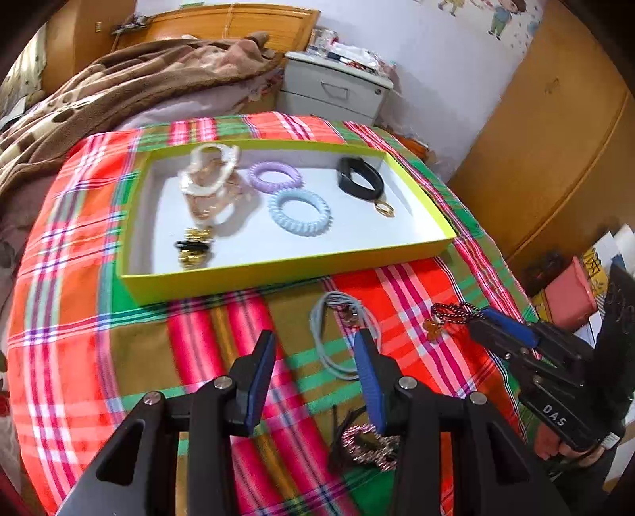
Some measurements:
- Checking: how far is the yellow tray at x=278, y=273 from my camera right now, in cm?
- 15.2 cm
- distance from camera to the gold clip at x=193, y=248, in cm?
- 15.1 cm
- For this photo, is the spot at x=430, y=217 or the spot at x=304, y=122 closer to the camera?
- the spot at x=430, y=217
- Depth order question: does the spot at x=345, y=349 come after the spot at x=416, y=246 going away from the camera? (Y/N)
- N
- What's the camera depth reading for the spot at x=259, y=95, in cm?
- 70.2 cm
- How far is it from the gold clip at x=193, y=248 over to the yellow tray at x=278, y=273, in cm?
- 6.2 cm
